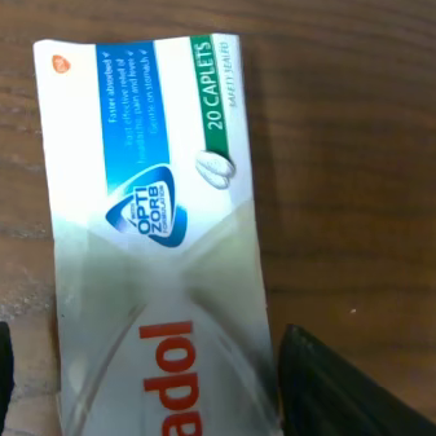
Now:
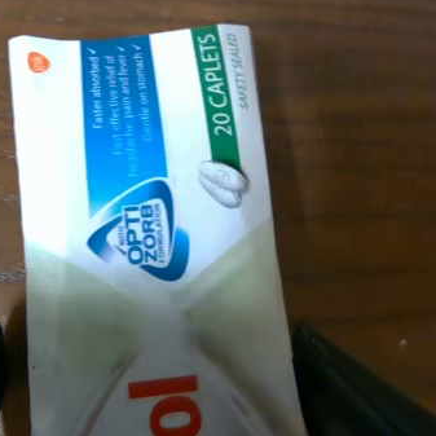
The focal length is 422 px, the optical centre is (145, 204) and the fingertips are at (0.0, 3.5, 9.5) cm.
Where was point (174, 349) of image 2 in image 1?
[174, 301]
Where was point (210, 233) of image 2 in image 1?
[203, 210]
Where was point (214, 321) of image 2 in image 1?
[206, 280]
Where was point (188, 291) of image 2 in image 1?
[185, 256]
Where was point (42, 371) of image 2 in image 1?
[70, 318]
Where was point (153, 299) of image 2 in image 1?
[158, 262]
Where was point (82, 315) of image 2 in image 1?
[101, 273]
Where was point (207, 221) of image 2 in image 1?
[201, 200]
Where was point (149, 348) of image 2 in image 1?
[155, 300]
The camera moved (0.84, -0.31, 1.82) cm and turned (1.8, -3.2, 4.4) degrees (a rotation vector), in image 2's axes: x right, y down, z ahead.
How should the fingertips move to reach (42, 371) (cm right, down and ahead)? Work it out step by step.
Match in image 1: (70, 318)
Lens distortion: small
Corrected for the turn = (70, 318) rotated by (-1.8, 3.2, -4.4) degrees = (103, 336)
Disparity in x = 103 - 42 = 61 px
Pixels from centre = 103 - 145 = -42 px
Depth = (focal length * move right - pixels from centre * move ahead) / disparity = (422 * 0.84 - (-42) * 1.82) / 61 = (354.48 - (-76.44)) / 61 = 430.92 / 61 = 7.1 cm
Right of the camera = (x - centre x) * depth / focal length = (42 - 145) * 7.1 / 422 = -1.7 cm
Down from the camera = (y - centre y) * depth / focal length = (371 - 204) * 7.1 / 422 = 2.8 cm
Offset = (right, down, depth) - fingertips = (-1.7, 2.8, 7.1) - (0.0, 3.5, 9.5) = (-1.7, -0.7, -2.4) cm
Between the fingers? maybe
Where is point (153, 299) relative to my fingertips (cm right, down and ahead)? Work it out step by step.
Match in image 1: (158, 262)
Lens distortion: small
Corrected for the turn = (158, 262) rotated by (-1.8, 3.2, -4.4) degrees = (187, 274)
Disparity in x = 187 - 153 = 34 px
Pixels from centre = 187 - 145 = 42 px
Depth = (focal length * move right - pixels from centre * move ahead) / disparity = (422 * 0.84 - 42 * 1.82) / 34 = (354.48 - 76.44) / 34 = 278.04 / 34 = 8.2 cm
Right of the camera = (x - centre x) * depth / focal length = (153 - 145) * 8.2 / 422 = 0.2 cm
Down from the camera = (y - centre y) * depth / focal length = (299 - 204) * 8.2 / 422 = 1.8 cm
Offset = (right, down, depth) - fingertips = (0.2, 1.8, 8.2) - (0.0, 3.5, 9.5) = (0.2, -1.7, -1.3) cm
Between the fingers? no
